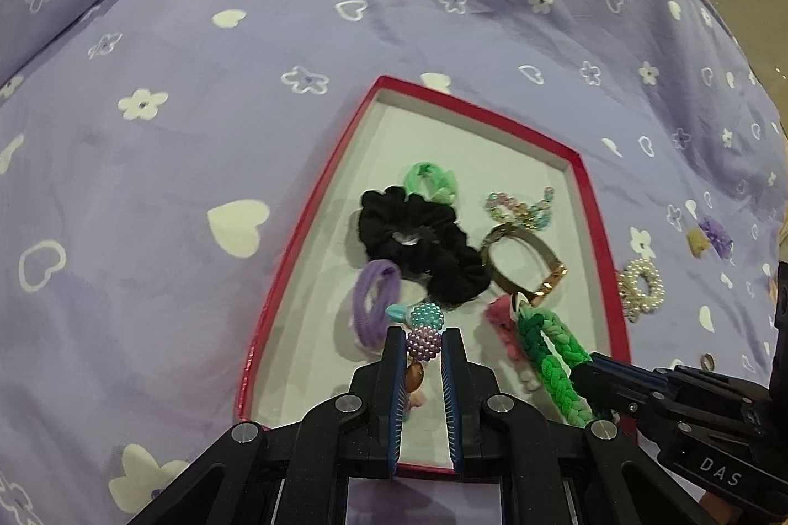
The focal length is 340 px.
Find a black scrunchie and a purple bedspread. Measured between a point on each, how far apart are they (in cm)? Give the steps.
Black scrunchie: at (442, 251), depth ≈ 19.0 cm
Purple bedspread: at (206, 87), depth ≈ 21.1 cm
Difference in the image plane ≈ 22.9 cm
Depth difference = 21.1 - 19.0 = 2.1 cm
Straight-line distance = √(difference in the image plane² + depth difference²) = √(22.9² + 2.1²) = 23.0 cm
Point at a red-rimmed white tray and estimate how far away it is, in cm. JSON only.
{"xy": [304, 356], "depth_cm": 15.4}
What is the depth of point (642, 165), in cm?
41.2
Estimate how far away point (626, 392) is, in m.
0.131
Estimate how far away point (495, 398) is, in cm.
8.0
